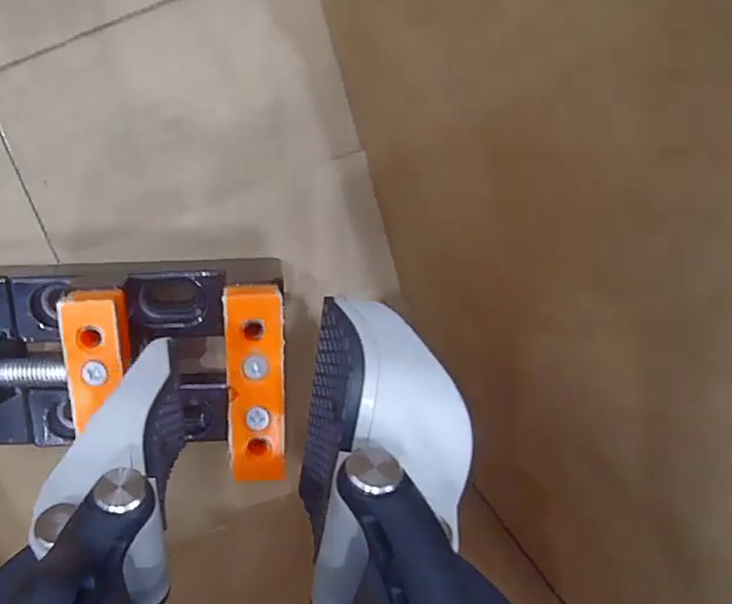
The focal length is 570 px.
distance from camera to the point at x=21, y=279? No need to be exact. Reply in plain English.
Maybe 164 mm.
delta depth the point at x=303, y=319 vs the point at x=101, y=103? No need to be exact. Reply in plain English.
Looks like 36 mm.
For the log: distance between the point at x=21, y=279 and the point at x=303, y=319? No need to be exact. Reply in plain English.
It comes to 97 mm.
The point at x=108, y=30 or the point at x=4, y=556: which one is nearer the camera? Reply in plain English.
That's the point at x=108, y=30.
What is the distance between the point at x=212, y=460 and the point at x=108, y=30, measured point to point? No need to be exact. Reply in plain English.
That's roughly 157 mm.
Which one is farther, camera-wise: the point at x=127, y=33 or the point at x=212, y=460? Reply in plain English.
The point at x=212, y=460.
